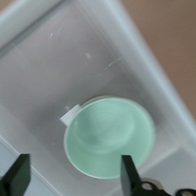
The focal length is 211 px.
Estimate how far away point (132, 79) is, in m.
0.301
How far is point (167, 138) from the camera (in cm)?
33.4
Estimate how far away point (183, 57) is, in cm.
30.1
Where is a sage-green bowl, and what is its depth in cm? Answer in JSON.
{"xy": [109, 136], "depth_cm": 32.2}
